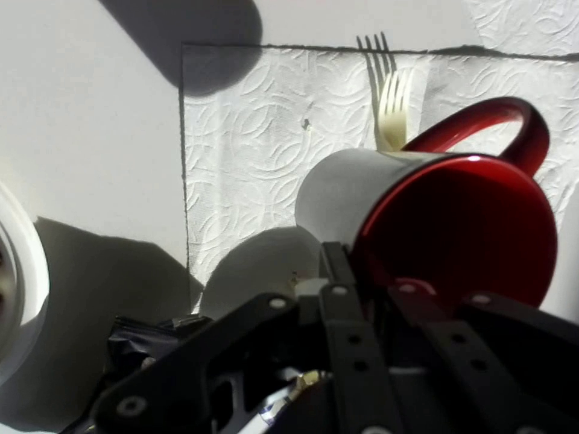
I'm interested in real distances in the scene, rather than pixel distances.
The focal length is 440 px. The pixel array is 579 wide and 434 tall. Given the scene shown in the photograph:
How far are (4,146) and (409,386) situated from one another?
0.277 metres

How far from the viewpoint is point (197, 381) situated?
9.1 centimetres

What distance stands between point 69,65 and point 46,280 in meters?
0.140

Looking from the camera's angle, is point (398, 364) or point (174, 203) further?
point (174, 203)

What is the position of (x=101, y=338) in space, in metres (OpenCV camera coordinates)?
(-0.145, 0.094, 0.334)

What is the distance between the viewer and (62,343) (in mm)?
326

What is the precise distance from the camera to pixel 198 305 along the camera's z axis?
0.351 meters

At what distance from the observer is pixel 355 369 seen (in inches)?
3.47

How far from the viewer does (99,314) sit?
1.073 ft

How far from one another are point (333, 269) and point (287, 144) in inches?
7.56

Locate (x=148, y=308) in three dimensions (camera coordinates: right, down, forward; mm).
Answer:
(-109, 71, 338)

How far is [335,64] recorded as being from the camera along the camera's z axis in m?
0.314

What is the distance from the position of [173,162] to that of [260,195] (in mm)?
69

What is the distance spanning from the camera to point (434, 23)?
32.7cm

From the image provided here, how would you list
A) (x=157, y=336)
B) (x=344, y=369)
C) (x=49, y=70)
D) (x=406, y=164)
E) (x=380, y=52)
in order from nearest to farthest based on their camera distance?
(x=344, y=369), (x=406, y=164), (x=49, y=70), (x=157, y=336), (x=380, y=52)

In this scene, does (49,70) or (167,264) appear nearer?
(49,70)

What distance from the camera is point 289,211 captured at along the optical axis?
34.6 centimetres

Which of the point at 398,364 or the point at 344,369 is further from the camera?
the point at 398,364

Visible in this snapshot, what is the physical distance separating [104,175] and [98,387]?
16.7 cm

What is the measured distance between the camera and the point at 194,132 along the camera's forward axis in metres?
0.300

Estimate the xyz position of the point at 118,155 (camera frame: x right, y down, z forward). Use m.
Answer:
(-0.114, -0.041, 0.290)

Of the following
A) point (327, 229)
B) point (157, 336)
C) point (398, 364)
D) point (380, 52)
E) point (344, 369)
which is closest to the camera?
point (344, 369)

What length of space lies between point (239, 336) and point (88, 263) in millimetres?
243
